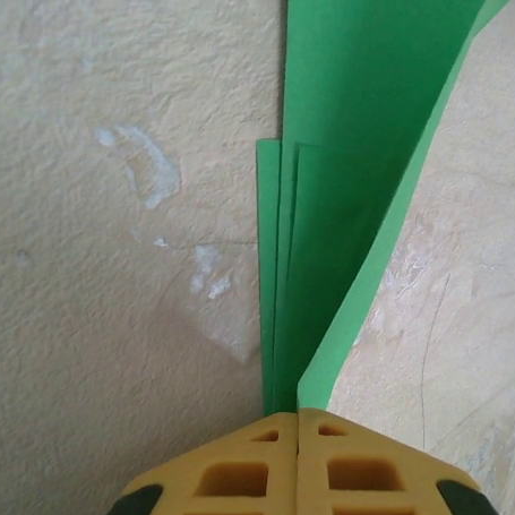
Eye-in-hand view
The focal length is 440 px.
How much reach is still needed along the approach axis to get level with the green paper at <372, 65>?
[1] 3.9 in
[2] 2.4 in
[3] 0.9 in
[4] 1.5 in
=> 4
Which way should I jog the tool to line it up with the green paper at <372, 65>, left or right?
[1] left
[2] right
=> 2
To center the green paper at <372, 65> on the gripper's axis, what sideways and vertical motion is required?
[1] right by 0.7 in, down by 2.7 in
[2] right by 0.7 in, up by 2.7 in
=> 2
